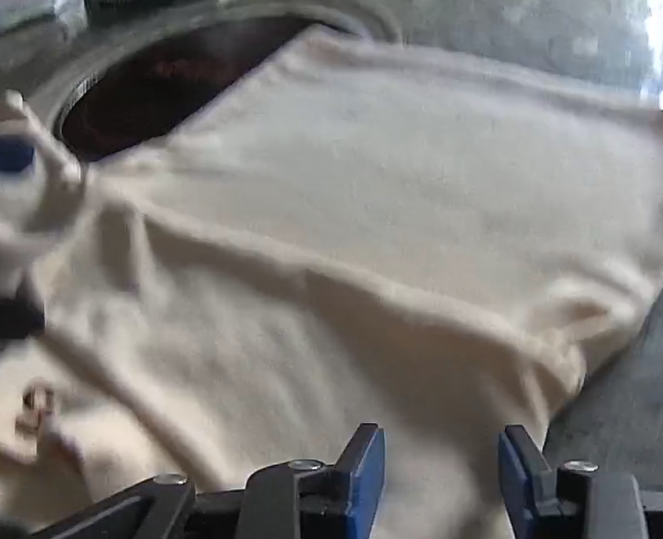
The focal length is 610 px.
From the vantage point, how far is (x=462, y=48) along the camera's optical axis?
15.65 inches

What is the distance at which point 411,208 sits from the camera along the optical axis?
0.27m

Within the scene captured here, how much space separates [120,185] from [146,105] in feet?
0.43

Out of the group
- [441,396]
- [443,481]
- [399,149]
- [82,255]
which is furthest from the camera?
[399,149]

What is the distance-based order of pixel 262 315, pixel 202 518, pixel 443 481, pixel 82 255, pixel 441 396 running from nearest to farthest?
pixel 202 518
pixel 443 481
pixel 441 396
pixel 262 315
pixel 82 255

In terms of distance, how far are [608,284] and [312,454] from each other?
126 mm

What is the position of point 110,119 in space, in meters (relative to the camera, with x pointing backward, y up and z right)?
(-0.414, 0.107, -0.163)

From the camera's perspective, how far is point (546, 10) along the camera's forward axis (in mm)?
437

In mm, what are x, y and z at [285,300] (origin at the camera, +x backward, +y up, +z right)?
(-234, -12, -18)

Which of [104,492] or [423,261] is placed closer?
[104,492]

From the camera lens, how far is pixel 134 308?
246mm

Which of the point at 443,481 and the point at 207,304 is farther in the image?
the point at 207,304

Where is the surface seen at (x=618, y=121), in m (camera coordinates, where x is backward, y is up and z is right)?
(-0.297, 0.082, 0.152)

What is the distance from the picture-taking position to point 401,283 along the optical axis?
0.24m

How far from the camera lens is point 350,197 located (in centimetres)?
28.2

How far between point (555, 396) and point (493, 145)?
6.15 inches

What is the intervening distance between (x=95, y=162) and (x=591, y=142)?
298mm

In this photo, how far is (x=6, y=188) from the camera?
35.3cm

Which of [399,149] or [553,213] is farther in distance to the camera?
[399,149]

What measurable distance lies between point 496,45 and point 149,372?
0.32 meters

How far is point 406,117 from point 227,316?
159 mm

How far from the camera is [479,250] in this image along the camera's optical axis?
9.54 inches

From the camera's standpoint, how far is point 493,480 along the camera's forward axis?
165mm
